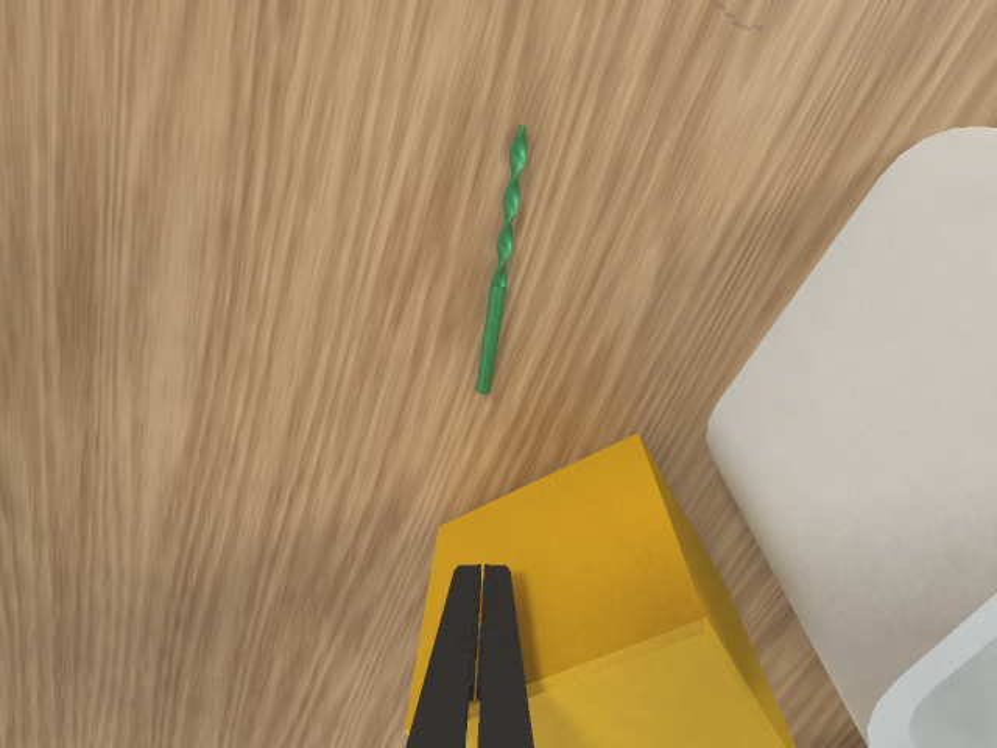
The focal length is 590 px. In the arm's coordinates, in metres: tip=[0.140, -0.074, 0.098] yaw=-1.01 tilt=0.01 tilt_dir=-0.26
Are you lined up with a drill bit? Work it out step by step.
Drill bit: at (500, 271)
Going straight down, the gripper lands at: (489, 467)
Gap right in the image: about 0.004 m
Gap up in the image: about 0.053 m
Image right, in the arm's axes = (cos(yaw), sin(yaw)) = (cos(-1.01), sin(-1.01)) = (0.532, -0.847)
Image up, in the arm's axes = (-sin(yaw), cos(yaw)) = (0.847, 0.532)
Move = gap right * image right + gap up * image up = 0.004 * (0.532, -0.847) + 0.053 * (0.847, 0.532) = (0.047, 0.025) m
New position = tip + move = (0.140, -0.074) + (0.047, 0.025) = (0.187, -0.049) m
Length of the move = sqrt(0.047^2 + 0.025^2) = 0.053 m
Lined up (within 0.02 m)? 0.053 >= 0.02, so no
